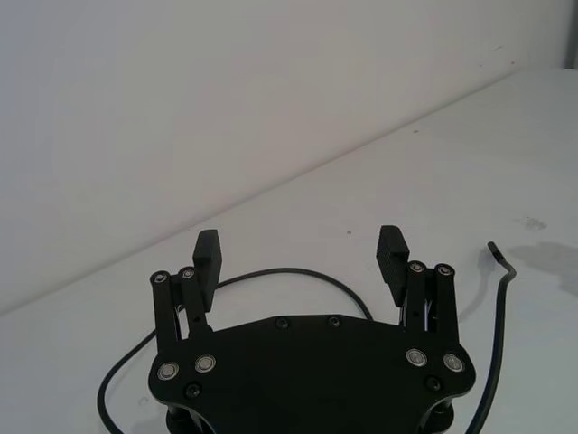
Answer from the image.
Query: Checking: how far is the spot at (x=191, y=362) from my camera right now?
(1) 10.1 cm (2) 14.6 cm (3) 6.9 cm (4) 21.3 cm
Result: 1
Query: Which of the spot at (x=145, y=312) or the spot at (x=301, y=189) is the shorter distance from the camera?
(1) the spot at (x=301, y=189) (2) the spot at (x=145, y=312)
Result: 2
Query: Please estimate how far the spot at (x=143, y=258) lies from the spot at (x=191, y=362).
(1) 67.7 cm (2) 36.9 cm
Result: 2
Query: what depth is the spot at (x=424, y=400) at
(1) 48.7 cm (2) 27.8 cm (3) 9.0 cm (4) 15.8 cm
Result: 3
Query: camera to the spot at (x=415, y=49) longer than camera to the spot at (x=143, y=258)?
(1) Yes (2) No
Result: 1
